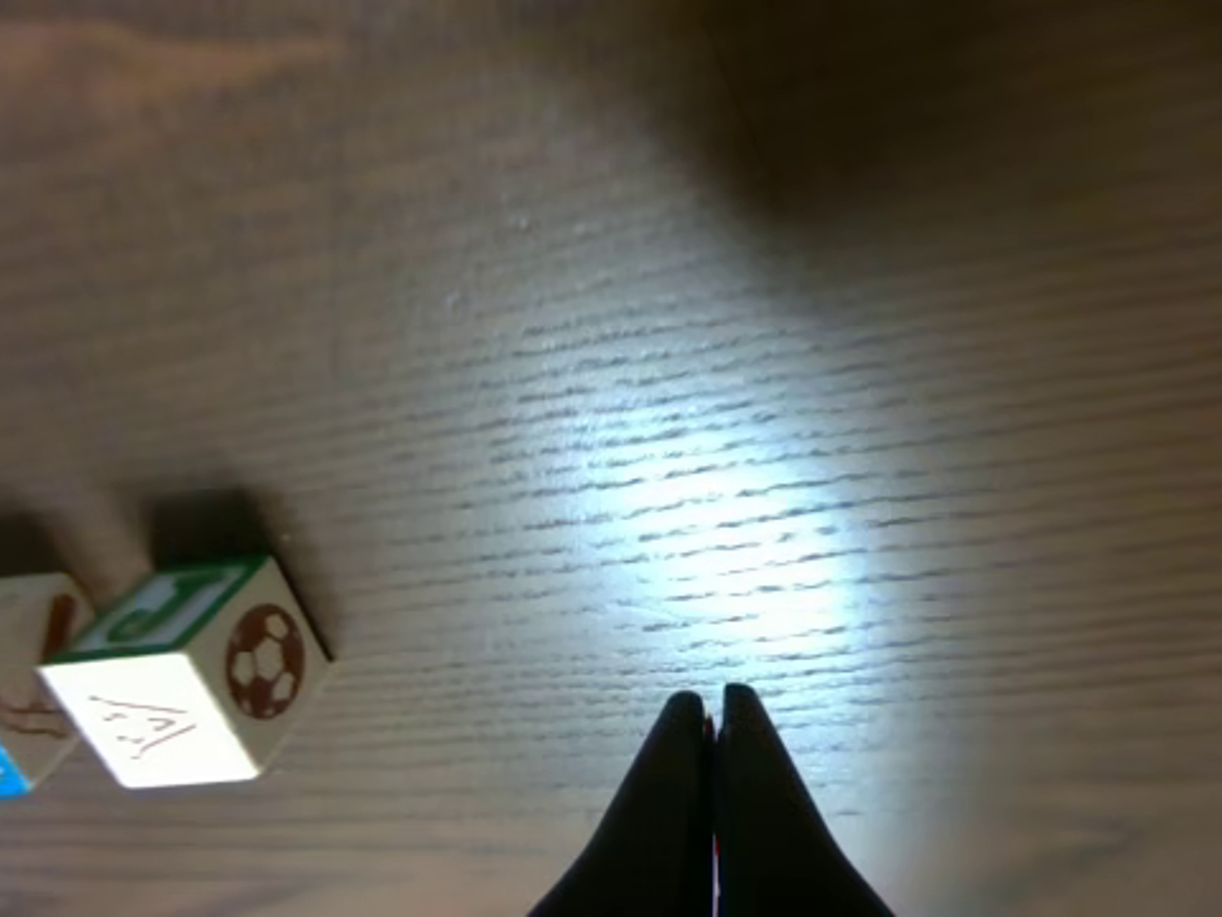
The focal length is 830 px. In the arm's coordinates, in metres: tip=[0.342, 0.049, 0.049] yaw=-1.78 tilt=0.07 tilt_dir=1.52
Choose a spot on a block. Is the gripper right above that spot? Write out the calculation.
Block: at (187, 678)
Going straight down, the gripper lands at: (721, 511)
Offset right in the picture ≈ -0.089 m
Offset up in the picture ≈ -0.021 m
Picture right, in the arm's axes = (cos(yaw), sin(yaw)) = (cos(-1.78), sin(-1.78)) = (-0.208, -0.978)
Picture up, in the arm's axes = (-sin(yaw), cos(yaw)) = (0.978, -0.208)
Move = offset right × picture right + offset up × picture up = -0.089 × (-0.208, -0.978) + (-0.021) × (0.978, -0.208) = (-0.002, 0.091) m
New position = tip + move = (0.342, 0.049) + (-0.002, 0.091) = (0.340, 0.140) m
Length of the move = √((-0.002)² + 0.091²) = 0.091 m
Lined up (within 0.02 m)? 0.091 ≥ 0.02, so no
